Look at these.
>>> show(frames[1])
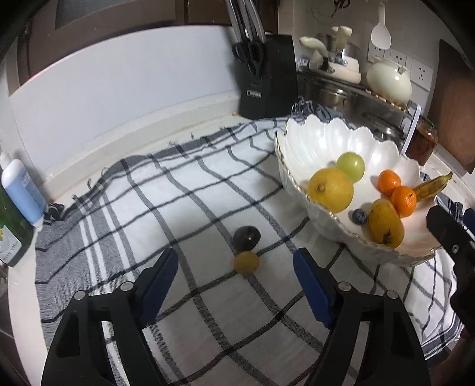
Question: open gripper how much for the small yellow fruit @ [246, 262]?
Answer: 23 mm

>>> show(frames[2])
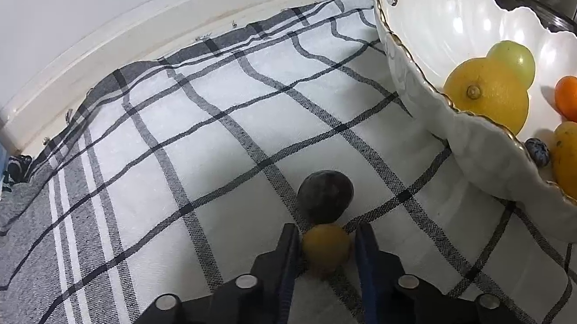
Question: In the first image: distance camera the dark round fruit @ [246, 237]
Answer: 172 mm

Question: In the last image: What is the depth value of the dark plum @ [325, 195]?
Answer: 122 mm

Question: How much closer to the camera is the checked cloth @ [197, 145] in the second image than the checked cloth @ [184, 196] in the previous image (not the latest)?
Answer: 72 mm

